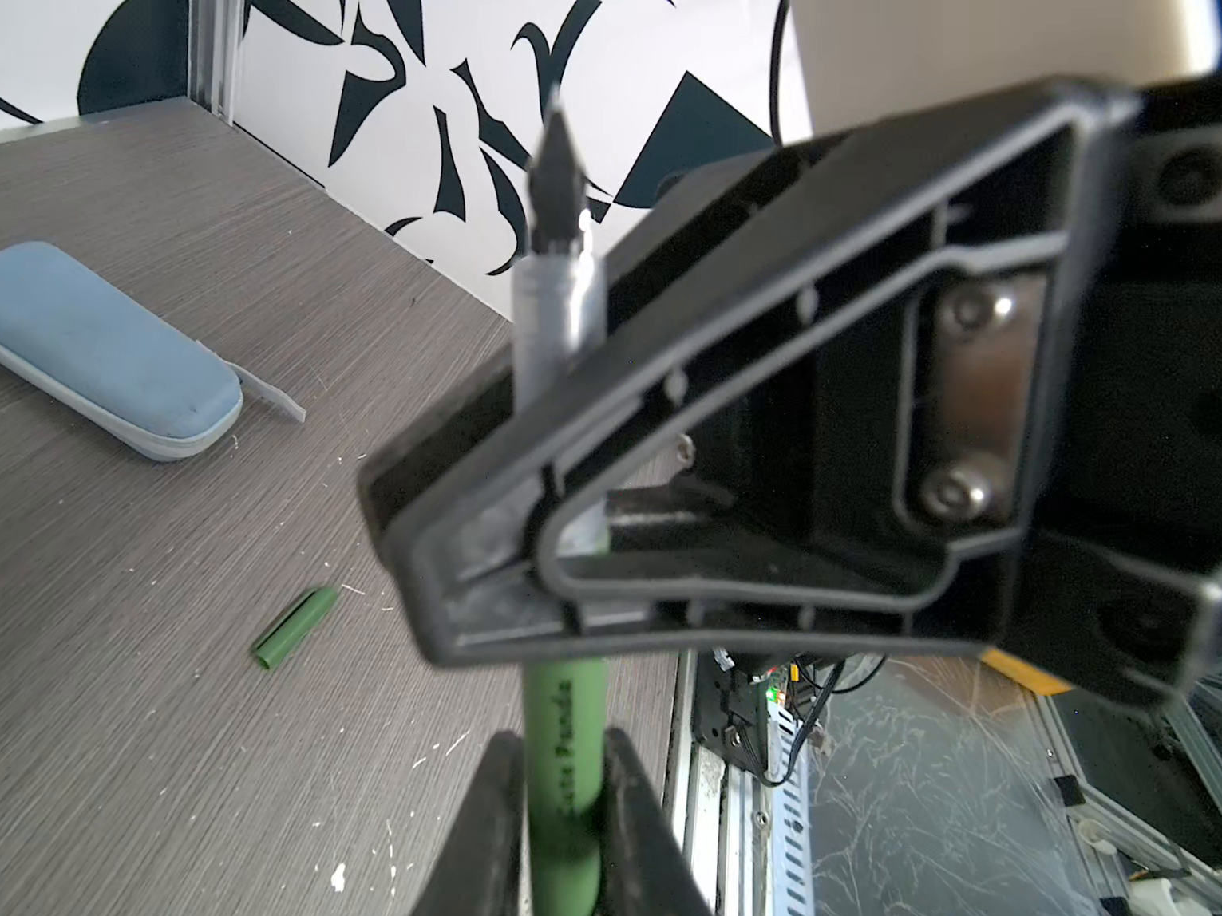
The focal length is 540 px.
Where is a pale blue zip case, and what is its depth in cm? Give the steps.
Position in the image: (32, 307)
Opposite edges: (81, 413), (147, 309)
Span in pixels = sqrt((147 - 81)**2 + (413 - 309)**2) = 123 px
Real span ~ 8.0 cm
Distance from the camera = focal length * real span / span in pixels = 540 * 8.0 / 123 = 35.1 cm
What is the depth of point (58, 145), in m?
0.474
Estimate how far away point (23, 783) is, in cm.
24.7
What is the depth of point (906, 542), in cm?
6.9
